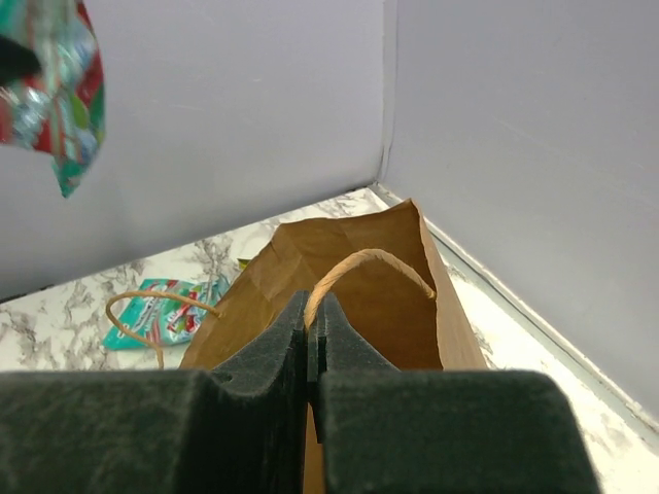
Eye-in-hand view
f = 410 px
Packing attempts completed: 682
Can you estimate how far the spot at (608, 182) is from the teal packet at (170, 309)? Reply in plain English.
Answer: A string stretched from the teal packet at (170, 309) to the spot at (608, 182) would measure 22.8 inches.
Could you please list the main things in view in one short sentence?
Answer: A brown paper bag and two teal packets with red and green markings are in view, along with part of a dark gripper.
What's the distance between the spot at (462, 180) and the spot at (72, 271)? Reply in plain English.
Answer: Straight-line distance, the spot at (462, 180) to the spot at (72, 271): 26.7 inches.
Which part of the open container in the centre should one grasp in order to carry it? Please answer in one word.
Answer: Handles
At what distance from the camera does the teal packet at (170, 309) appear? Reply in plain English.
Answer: The estimated depth of the teal packet at (170, 309) from the camera is 22.4 inches.
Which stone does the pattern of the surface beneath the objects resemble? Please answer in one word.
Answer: Marble
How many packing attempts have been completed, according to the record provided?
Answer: 682 packing attempts
